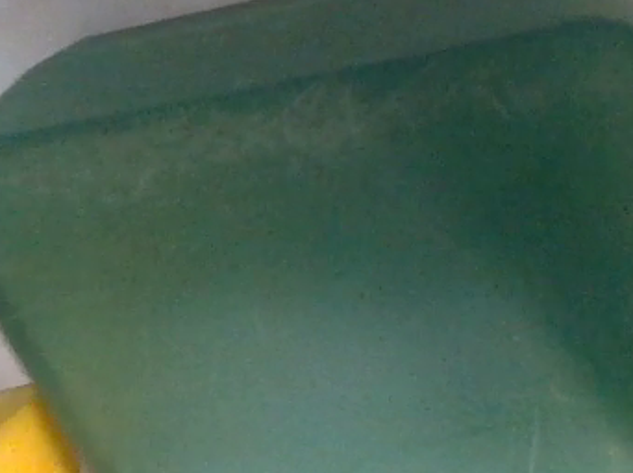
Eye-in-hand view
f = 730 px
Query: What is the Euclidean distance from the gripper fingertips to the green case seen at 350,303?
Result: Close to 32 millimetres.
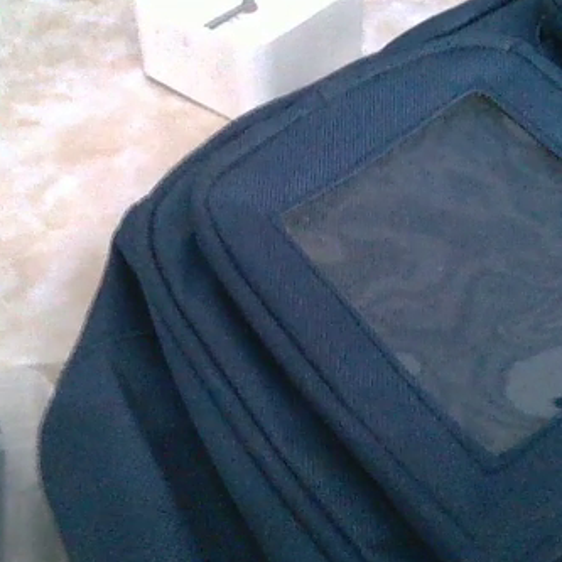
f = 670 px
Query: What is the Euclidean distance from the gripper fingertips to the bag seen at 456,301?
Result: Close to 83 millimetres.
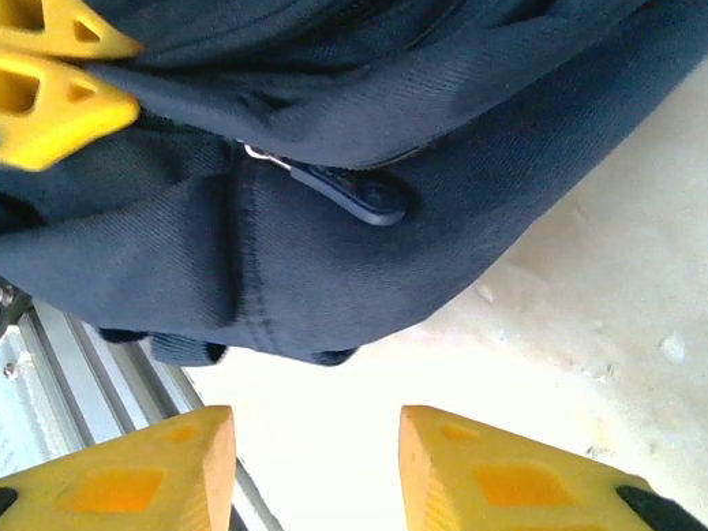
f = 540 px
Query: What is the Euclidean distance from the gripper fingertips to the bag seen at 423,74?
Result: Close to 73 millimetres.
